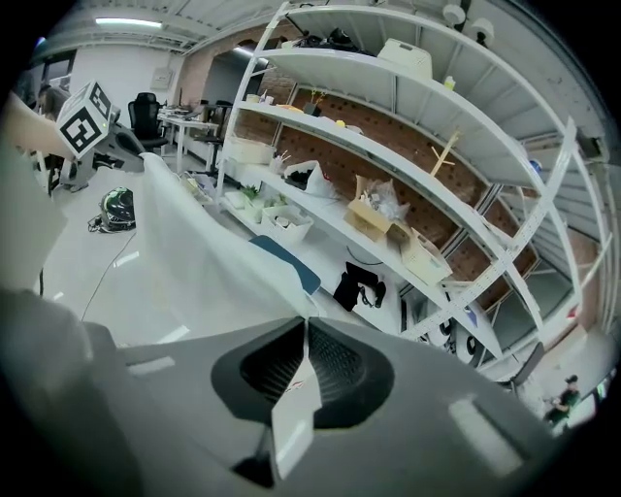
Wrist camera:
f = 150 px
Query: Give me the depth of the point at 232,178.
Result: 184.6 centimeters
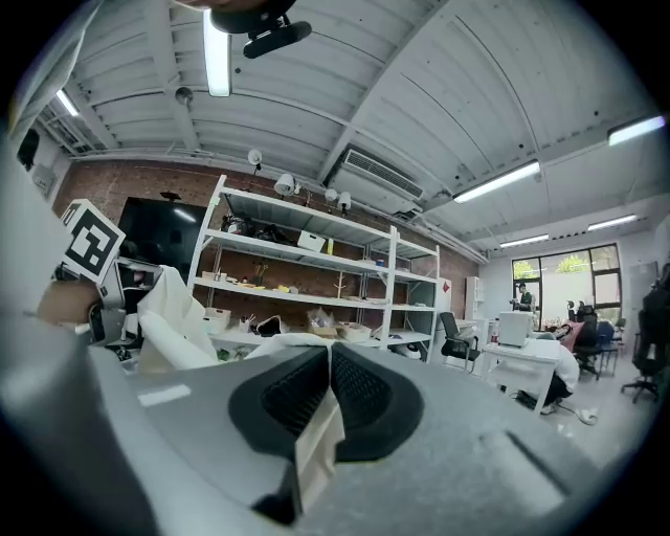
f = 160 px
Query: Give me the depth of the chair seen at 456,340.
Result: 166.1 centimeters
